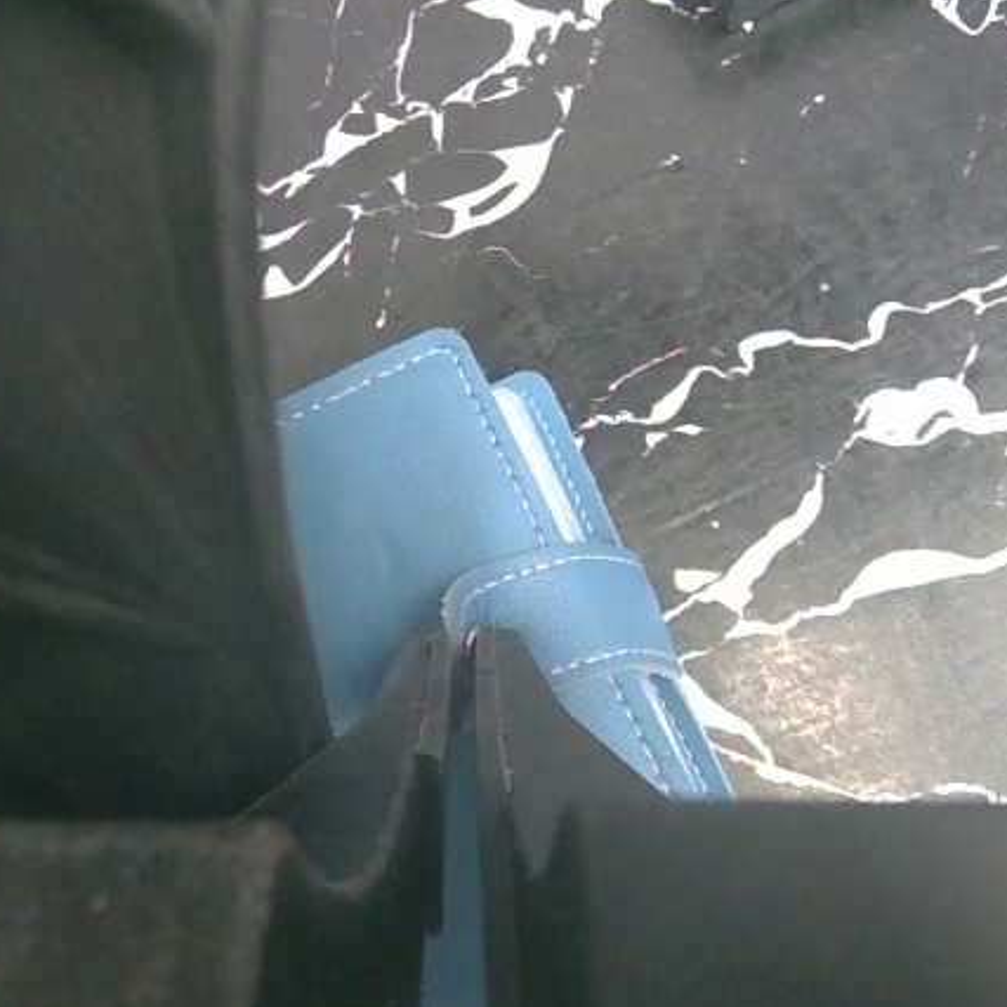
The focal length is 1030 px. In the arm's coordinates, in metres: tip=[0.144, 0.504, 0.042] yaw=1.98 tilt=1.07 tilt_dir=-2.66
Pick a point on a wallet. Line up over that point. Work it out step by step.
Wallet: at (451, 527)
Spot straight below the gripper: (424, 641)
Offset right in the picture ≈ 0.003 m
Offset up in the picture ≈ 0.017 m
Picture right, in the arm's axes = (cos(yaw), sin(yaw)) = (cos(1.98), sin(1.98)) = (-0.398, 0.917)
Picture up, in the arm's axes = (-sin(yaw), cos(yaw)) = (-0.917, -0.398)
Move = offset right * picture right + offset up * picture up = 0.003 * (-0.398, 0.917) + 0.017 * (-0.917, -0.398) = (-0.017, -0.004) m
New position = tip + move = (0.144, 0.504) + (-0.017, -0.004) = (0.127, 0.500) m
Length of the move = sqrt((-0.017)^2 + (-0.004)^2) = 0.017 m
Lined up before moving (within 0.02 m)? 0.017 < 0.02, so yes
